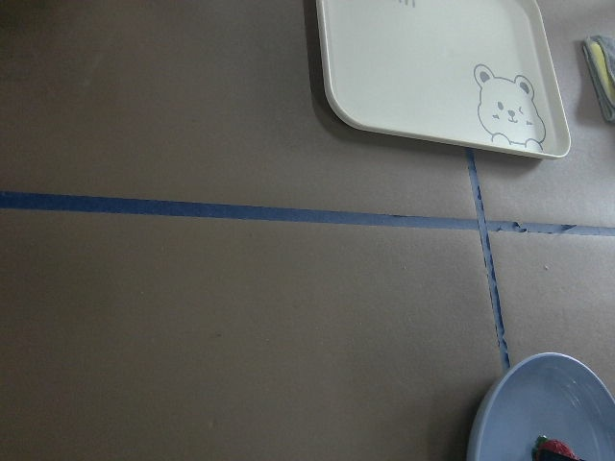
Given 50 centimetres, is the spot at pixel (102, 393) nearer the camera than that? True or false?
True
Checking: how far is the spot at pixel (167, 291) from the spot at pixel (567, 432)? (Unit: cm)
36.8
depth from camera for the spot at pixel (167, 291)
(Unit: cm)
27.7
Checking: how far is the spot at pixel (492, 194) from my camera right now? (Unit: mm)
434
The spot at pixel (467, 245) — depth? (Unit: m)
0.403
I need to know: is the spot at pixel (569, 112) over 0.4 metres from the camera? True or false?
True
